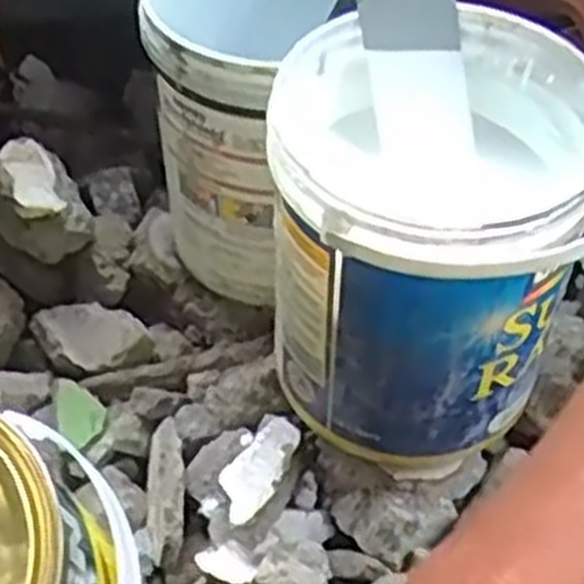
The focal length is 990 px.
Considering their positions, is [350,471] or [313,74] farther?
[350,471]

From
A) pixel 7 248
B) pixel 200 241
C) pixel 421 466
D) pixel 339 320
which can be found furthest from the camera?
pixel 7 248

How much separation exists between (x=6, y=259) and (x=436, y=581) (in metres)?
0.598

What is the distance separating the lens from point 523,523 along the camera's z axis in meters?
0.232

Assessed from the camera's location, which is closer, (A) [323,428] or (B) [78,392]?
(A) [323,428]

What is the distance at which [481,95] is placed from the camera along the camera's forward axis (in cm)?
56.7

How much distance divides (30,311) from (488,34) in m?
0.417

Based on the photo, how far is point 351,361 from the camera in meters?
0.522

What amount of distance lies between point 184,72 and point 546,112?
208 millimetres

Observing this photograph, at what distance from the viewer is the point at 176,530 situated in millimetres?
593

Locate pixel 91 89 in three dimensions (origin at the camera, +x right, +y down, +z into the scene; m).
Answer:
(-0.189, -0.192, 0.950)

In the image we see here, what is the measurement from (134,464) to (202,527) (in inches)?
3.20

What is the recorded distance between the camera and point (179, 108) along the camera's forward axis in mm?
611

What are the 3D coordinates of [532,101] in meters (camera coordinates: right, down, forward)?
(0.137, -0.108, 0.558)

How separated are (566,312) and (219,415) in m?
0.250

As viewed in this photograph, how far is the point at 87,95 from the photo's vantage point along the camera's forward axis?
3.131ft

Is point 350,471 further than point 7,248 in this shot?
No

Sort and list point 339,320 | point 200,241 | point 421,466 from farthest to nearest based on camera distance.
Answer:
point 200,241 > point 421,466 > point 339,320

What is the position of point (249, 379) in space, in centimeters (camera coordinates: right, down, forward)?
(-2.7, 5.6, 64.0)

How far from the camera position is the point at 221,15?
0.720 m

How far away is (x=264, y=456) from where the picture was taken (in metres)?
0.606

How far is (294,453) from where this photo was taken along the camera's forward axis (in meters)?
0.619

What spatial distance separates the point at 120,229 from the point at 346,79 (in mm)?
276
